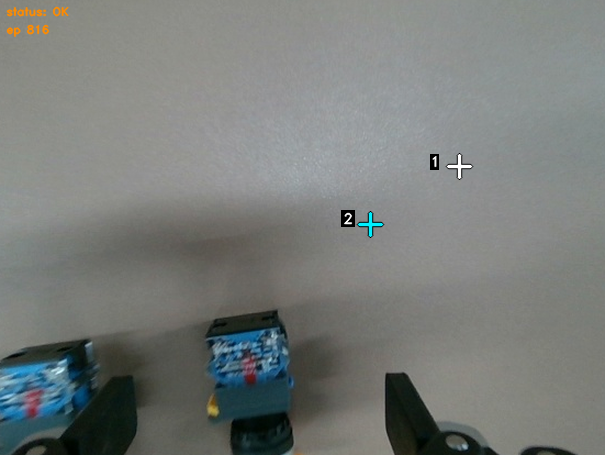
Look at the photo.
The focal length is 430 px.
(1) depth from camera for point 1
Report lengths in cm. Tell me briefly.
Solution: From where the picture was taken, point 1 is about 21.1 centimeters away.
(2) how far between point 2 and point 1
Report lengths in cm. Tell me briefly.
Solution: The distance separating point 2 and point 1 is roughly 5.2 centimeters.
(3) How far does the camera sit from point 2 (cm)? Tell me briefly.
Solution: Relative to the camera, point 2 sits at a depth of 21.0 centimeters.
